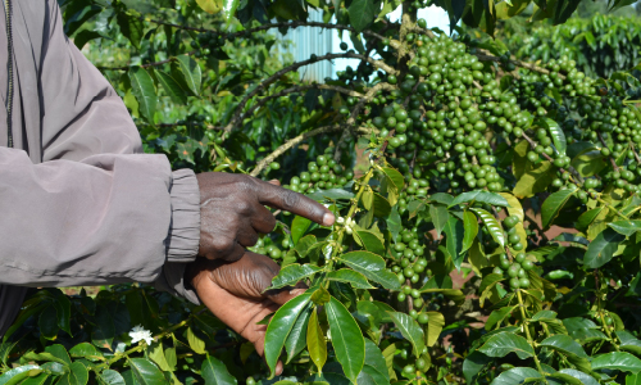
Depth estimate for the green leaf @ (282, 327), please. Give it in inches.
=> 37.3 in
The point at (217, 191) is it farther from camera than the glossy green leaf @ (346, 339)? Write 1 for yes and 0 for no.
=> 1
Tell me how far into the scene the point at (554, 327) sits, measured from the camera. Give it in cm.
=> 118.2 cm
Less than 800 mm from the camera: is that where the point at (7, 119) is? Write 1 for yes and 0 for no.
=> 0
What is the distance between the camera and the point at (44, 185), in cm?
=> 97.2 cm
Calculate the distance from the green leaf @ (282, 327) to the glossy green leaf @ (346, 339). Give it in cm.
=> 8.5 cm
